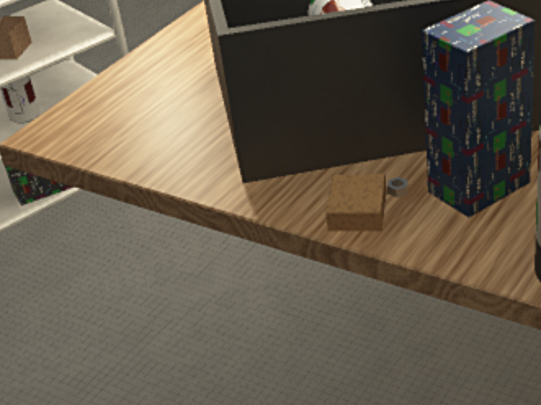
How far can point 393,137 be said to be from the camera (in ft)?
3.718

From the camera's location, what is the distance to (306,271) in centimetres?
216.5

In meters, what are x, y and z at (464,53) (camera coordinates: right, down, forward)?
(0.169, -0.131, 0.942)

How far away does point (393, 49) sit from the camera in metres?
1.075

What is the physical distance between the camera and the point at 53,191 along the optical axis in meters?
2.479

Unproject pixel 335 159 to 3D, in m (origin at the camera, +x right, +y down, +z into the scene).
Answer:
(0.068, -0.045, 1.138)

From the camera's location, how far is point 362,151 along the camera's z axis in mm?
1137

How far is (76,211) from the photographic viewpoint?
95.73 inches

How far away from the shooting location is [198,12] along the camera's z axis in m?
1.480

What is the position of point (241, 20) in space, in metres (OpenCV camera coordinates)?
(-0.034, -0.216, 1.308)

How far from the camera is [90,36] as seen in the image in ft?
7.855

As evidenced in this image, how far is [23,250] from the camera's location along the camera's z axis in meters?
2.337
